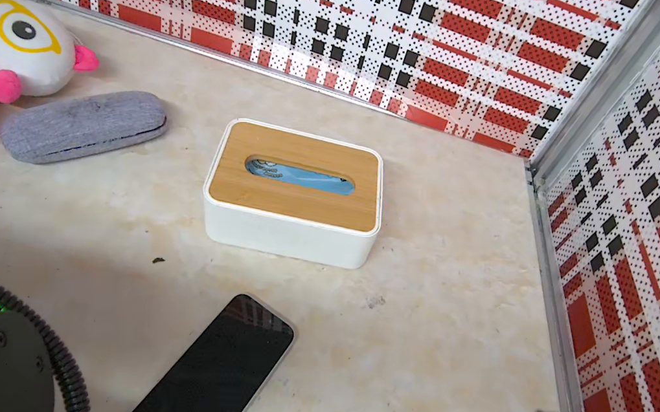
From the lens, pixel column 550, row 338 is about 0.49 m away.
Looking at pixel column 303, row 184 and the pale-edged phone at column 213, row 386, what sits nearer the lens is the pale-edged phone at column 213, row 386.
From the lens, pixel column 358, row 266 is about 0.48 m away.
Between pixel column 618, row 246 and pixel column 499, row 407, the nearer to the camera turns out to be pixel column 499, row 407.
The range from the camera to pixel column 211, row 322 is 0.41 m.
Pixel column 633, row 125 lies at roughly 0.53 m from the camera.
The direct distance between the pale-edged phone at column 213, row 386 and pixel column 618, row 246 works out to 0.47 m.
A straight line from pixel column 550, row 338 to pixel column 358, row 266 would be 0.23 m long.
